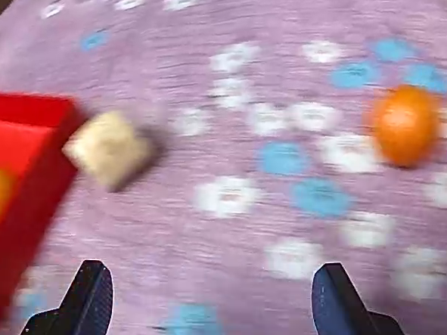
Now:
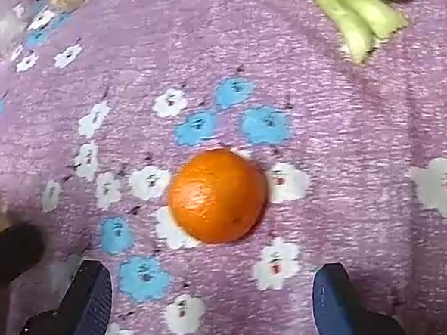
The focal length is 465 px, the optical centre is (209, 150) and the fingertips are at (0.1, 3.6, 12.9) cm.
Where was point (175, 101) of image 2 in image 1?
[328, 51]
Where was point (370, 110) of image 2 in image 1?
out of view
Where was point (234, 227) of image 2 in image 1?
[421, 153]
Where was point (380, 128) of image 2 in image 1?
out of view
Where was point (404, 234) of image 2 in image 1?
out of view
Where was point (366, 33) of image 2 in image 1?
out of view
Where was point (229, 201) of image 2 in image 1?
[426, 129]
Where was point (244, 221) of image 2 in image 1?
[425, 149]
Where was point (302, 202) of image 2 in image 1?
out of view
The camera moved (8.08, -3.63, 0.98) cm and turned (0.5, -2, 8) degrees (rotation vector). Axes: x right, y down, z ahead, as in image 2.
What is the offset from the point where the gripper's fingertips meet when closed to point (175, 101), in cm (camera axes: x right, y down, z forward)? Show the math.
Same point in image 1: (328, 51)
Lens distortion: small
With the camera's turn undone = (328, 51) rotated by (-0.5, 2, -8) degrees = (330, 38)
Parallax in x = 330 - 175 = 155 px
Pixels from centre = 330 - 209 = 121 px
Depth = (focal length × move right - pixels from centre × move ahead) / parallax = (465 × 8.08 - 121 × 0.98) / 155 = (3757.2 - 118.58) / 155 = 3638.62 / 155 = 23.5 cm
Right of the camera = (x - centre x) × depth / focal length = (175 - 209) × 23.5 / 465 = -1.7 cm
Down from the camera = (y - centre y) × depth / focal length = (101 - 150) × 23.5 / 465 = -2.5 cm
From the fingertips = (right, down, depth) - fingertips = (-1.7, -2.5, 23.5) - (0.1, 3.6, 12.9) = (-1.8, -6.1, 10.6) cm
Would the fingertips close on that exact spot? no
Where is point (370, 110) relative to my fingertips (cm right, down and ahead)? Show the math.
Same point in image 1: out of view, so can't triangulate
Depth by eye ≈ 16.6 cm
Right of the camera ≈ 6.0 cm
Down from the camera ≈ -1.5 cm
From the fingertips = (right, down, depth) - fingertips = (6.0, -1.5, 16.6) - (0.1, 3.6, 12.9) = (5.9, -5.1, 3.7) cm
Would the fingertips close on that exact spot? no
